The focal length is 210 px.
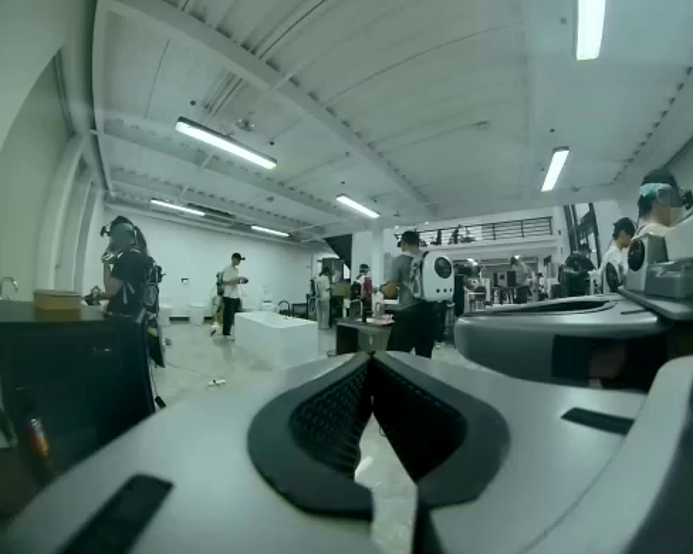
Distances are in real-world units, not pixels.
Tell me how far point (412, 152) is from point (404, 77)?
109.9 cm

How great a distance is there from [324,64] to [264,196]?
3.046 meters

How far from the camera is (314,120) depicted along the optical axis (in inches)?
63.35

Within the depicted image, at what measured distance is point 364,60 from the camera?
1135mm

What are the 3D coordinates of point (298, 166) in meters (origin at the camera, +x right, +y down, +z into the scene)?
(-0.699, -1.547, 2.796)

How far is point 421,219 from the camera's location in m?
3.996

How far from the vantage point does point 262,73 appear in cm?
113.0

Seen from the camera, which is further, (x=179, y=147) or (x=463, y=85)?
(x=179, y=147)

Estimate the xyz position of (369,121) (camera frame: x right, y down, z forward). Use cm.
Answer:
(21.5, -156.7, 183.4)

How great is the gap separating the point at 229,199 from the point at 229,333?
2.716 meters

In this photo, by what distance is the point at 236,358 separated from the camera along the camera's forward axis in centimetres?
297.7

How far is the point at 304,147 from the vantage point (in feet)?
7.617

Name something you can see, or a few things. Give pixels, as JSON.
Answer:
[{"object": "white backpack", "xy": [436, 276]}]

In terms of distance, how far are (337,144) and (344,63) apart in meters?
1.070

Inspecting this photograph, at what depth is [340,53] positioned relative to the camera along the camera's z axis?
1.086 metres

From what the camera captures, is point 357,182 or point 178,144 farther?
point 357,182

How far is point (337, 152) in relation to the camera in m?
2.412

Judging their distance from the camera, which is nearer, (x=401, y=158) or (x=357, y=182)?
(x=401, y=158)
